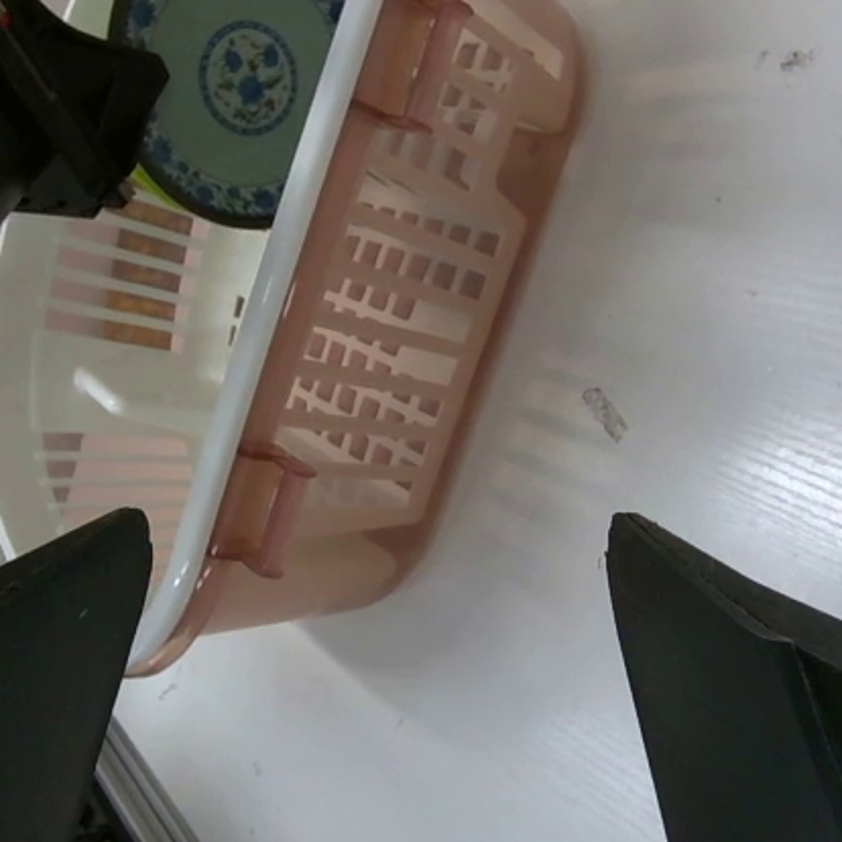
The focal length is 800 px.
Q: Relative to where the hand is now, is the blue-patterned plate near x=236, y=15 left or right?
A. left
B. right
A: A. left
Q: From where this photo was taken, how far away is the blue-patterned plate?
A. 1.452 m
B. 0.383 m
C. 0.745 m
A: B. 0.383 m
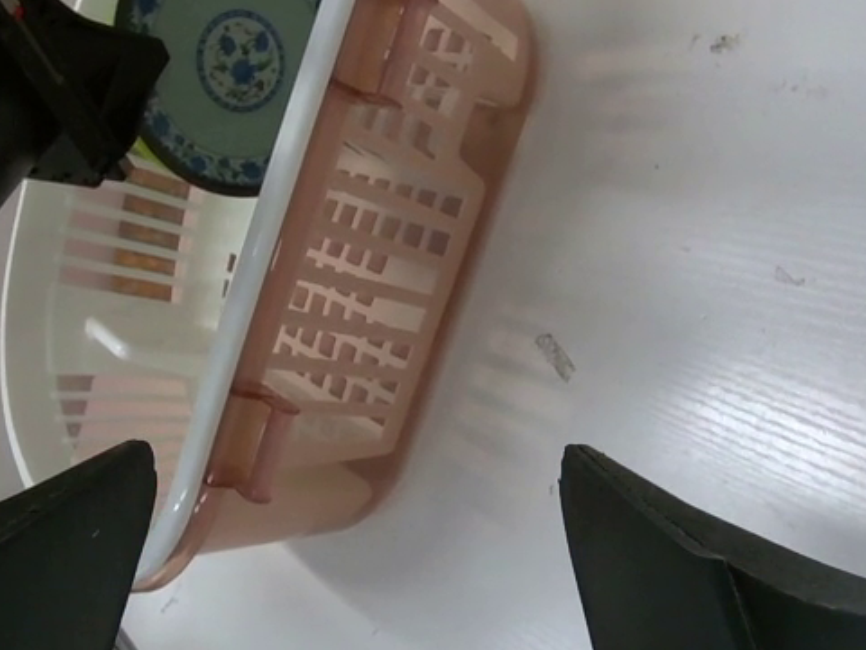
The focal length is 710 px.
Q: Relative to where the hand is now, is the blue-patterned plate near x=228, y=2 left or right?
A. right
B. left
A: B. left
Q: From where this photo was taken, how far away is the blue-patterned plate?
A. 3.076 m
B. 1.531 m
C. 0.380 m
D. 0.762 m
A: C. 0.380 m
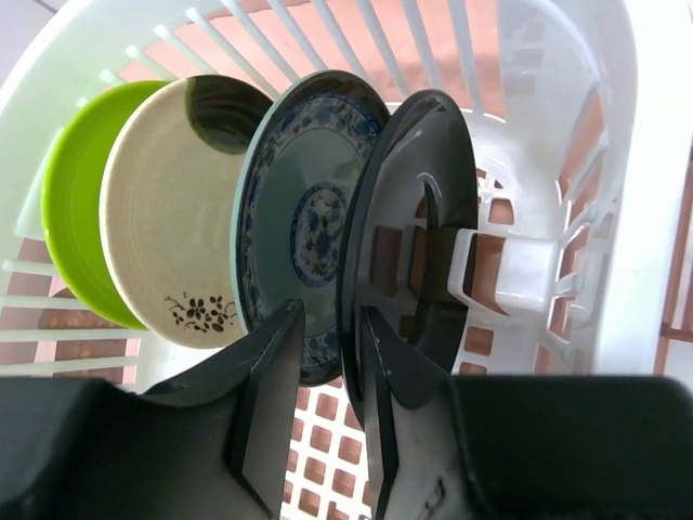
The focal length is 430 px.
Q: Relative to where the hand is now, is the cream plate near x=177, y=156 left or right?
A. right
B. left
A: B. left
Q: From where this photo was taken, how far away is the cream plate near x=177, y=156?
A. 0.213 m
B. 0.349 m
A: A. 0.213 m
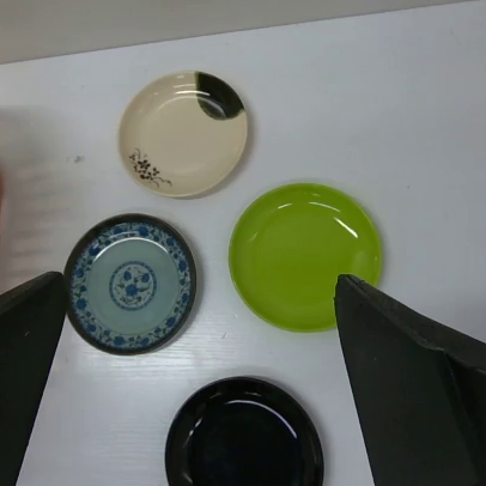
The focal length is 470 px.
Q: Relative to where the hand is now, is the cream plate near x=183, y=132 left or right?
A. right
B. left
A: B. left
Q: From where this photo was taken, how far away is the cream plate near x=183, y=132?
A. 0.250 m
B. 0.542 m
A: B. 0.542 m
